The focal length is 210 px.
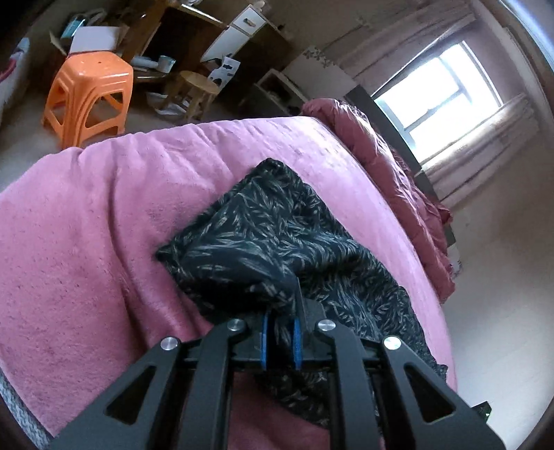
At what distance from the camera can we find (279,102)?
54.23 inches

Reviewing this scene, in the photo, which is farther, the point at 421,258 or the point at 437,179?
the point at 437,179

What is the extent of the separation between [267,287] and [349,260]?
4.05 inches

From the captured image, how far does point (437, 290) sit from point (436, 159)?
1.174m

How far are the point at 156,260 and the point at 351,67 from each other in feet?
6.496

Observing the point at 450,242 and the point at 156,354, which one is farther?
the point at 450,242

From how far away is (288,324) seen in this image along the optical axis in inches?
3.63

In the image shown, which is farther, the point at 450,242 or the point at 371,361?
the point at 450,242

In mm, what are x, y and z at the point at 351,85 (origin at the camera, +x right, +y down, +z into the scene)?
(614, -1151, 1416)

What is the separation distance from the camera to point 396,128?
1.516 metres

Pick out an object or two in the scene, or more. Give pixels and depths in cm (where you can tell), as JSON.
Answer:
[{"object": "pink blanket", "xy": [86, 242]}, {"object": "orange plastic stool", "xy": [91, 100]}, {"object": "dark pink quilt", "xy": [389, 180], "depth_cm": 98.5}, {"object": "pants", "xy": [264, 235]}, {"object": "bright window", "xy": [441, 93]}, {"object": "round wooden stool", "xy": [197, 86], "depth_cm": 77.7}]

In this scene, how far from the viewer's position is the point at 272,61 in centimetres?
144.7

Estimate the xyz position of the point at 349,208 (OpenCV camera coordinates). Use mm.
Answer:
(127, -29, 362)

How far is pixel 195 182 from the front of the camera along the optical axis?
0.471ft

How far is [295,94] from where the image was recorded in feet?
4.533

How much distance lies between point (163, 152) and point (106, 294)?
11.1 cm

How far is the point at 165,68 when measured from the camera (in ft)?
2.366

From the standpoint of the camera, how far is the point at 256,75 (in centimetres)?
146.4
